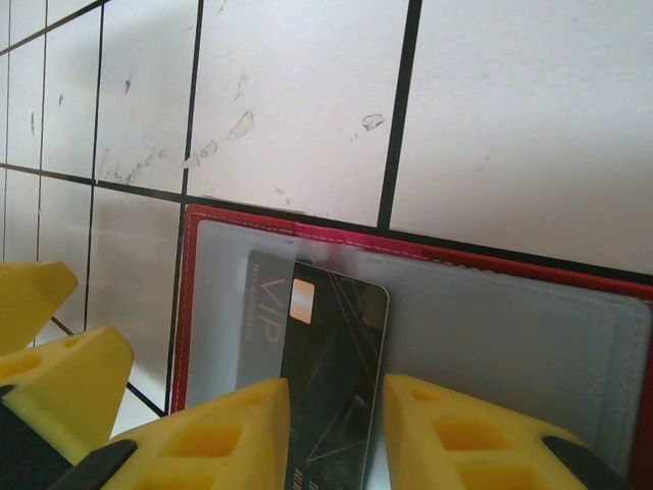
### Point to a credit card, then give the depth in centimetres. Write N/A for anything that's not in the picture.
(332, 347), 11.4 centimetres

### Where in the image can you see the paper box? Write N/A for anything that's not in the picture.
N/A

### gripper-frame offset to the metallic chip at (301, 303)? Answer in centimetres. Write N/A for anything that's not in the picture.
1.0 centimetres left, 0.3 centimetres up, 3.4 centimetres forward

